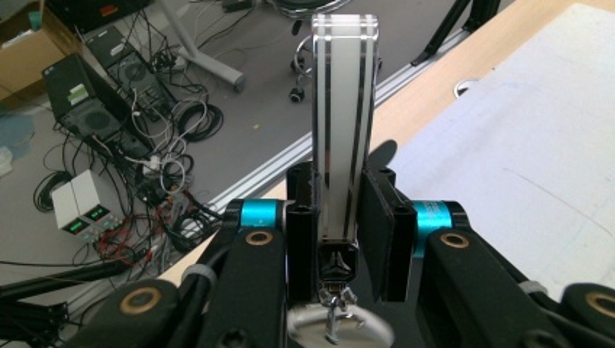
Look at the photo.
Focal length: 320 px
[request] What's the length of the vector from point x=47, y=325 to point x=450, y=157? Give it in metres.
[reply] 1.29
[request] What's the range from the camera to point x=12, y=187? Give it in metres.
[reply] 1.54
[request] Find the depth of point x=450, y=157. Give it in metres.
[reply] 0.40
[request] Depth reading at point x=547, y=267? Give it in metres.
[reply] 0.31
